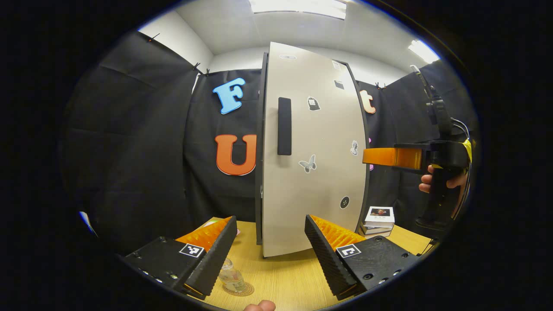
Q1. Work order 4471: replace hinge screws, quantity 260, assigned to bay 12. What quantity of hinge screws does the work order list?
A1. 260 screws

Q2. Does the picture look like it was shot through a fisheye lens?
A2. Yes, the view is round and curved with dark corners, as with a fisheye lens.

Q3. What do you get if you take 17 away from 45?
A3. 28

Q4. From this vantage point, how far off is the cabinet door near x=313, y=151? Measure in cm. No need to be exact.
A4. 38 centimetres

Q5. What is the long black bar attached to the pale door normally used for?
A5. It is a handle, used for pulling the door open.

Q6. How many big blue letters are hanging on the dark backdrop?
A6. Just one

